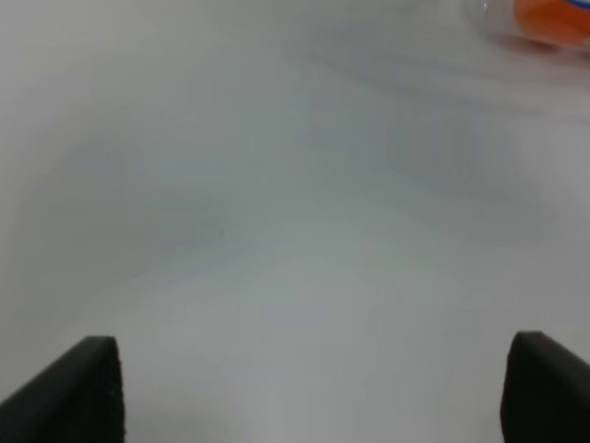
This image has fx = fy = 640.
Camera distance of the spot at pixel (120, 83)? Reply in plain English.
The spot at pixel (120, 83) sits 17.9 inches from the camera.
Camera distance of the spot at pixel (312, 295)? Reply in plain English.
The spot at pixel (312, 295) sits 15.2 inches from the camera.
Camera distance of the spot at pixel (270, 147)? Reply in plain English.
The spot at pixel (270, 147) sits 17.3 inches from the camera.
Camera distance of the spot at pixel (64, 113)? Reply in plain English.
The spot at pixel (64, 113) sits 17.1 inches from the camera.
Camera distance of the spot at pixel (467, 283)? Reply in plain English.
The spot at pixel (467, 283) sits 15.7 inches from the camera.
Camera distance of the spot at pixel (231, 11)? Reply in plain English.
The spot at pixel (231, 11) sits 20.0 inches from the camera.
